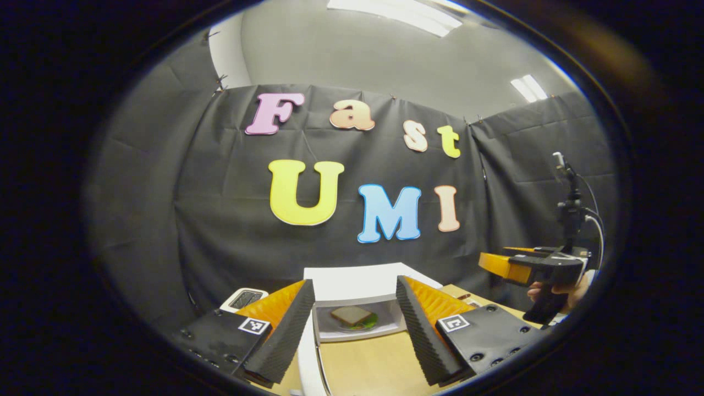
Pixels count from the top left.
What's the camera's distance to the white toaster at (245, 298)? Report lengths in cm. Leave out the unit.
42.9
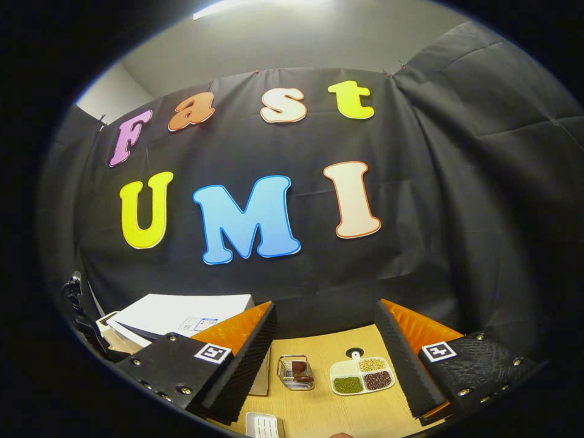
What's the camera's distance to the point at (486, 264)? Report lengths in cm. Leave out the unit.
39.3
